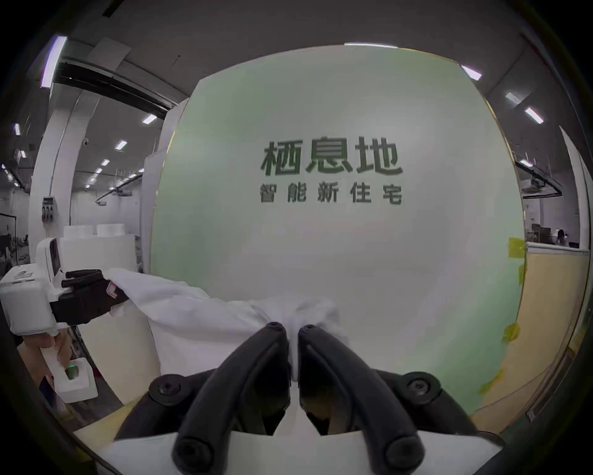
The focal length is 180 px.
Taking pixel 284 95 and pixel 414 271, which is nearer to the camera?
pixel 414 271

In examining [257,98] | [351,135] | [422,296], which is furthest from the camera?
[257,98]

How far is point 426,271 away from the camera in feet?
0.886

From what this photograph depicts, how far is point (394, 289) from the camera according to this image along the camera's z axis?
28.4 cm

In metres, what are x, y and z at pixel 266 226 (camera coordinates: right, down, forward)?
(-0.062, -0.025, 0.360)

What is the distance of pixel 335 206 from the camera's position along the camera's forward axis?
32.8 cm

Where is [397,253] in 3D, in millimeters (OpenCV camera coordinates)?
(187, 28, 289)

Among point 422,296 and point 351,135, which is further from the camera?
point 351,135

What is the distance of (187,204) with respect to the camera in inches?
16.79

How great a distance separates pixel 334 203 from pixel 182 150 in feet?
1.724

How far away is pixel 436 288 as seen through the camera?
0.260 metres

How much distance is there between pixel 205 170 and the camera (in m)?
0.421

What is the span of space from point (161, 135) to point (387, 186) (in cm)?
111.0

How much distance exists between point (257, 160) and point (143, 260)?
1.752 ft

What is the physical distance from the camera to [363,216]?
12.32 inches

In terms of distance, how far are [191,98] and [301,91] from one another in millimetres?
509

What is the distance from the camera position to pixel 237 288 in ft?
1.195

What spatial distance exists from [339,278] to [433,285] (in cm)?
19.1

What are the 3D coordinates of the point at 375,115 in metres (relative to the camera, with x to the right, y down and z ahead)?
(0.184, -0.285, 0.317)

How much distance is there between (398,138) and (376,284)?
0.311 metres

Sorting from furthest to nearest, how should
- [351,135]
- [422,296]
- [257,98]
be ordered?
1. [257,98]
2. [351,135]
3. [422,296]

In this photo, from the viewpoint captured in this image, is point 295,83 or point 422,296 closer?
point 422,296

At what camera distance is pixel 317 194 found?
0.339 m
